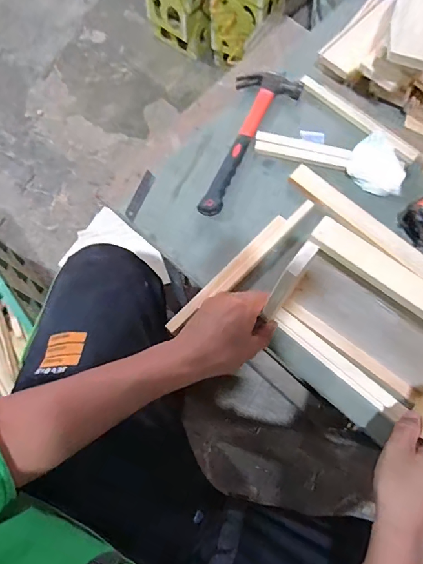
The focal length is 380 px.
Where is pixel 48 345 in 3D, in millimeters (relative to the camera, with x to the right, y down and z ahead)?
(-201, 79, 472)

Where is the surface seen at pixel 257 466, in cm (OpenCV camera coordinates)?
(11.0, 44.3, 89.0)

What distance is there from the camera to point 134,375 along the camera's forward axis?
0.389m

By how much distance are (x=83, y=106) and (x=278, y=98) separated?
0.827m

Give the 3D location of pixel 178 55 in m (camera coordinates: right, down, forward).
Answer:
(-0.106, -0.728, 1.293)

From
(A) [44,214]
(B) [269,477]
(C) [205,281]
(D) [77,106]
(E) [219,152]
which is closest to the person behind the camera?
(C) [205,281]

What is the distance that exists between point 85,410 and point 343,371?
32.5 cm

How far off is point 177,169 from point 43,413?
400 millimetres

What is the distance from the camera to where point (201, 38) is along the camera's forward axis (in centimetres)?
124.6

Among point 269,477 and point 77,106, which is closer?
point 269,477

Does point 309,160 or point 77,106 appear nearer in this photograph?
point 309,160

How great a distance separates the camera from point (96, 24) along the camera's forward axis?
53.44 inches

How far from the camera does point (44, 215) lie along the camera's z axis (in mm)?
1125

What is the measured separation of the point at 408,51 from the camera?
49.8cm

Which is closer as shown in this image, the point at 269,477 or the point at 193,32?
the point at 269,477

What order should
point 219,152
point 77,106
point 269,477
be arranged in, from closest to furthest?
1. point 219,152
2. point 269,477
3. point 77,106

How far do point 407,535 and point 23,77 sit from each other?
4.937ft

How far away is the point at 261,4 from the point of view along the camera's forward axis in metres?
1.025

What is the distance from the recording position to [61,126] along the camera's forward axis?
4.007 ft

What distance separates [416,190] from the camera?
575mm

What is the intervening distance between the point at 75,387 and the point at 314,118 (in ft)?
1.802

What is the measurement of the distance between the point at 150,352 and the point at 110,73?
114.6 cm

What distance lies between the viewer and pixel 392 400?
0.471 metres
